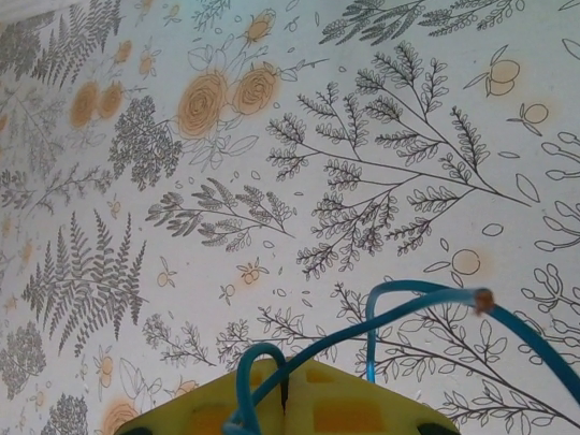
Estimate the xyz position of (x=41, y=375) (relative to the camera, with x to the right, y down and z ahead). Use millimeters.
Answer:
(-175, 111, 287)

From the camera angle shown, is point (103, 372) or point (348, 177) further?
point (103, 372)

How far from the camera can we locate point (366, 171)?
0.174m

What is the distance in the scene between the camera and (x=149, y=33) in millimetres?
298

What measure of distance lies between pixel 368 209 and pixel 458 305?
0.162 ft

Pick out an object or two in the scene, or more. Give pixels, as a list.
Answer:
- looped blue cable [425,285]

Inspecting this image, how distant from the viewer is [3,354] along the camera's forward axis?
32.5 cm

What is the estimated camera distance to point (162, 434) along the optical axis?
61 mm

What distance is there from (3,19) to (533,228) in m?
0.550

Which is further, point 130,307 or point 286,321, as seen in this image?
point 130,307

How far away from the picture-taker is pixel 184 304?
21.8 cm

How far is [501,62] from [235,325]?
6.04 inches

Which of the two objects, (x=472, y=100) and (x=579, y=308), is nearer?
(x=579, y=308)

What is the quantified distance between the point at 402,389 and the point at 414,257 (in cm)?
4.7

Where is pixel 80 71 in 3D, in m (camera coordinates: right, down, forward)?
(-0.180, -0.125, 0.353)

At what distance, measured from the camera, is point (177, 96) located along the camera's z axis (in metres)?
0.262

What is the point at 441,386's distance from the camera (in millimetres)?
140

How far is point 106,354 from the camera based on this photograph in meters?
0.248
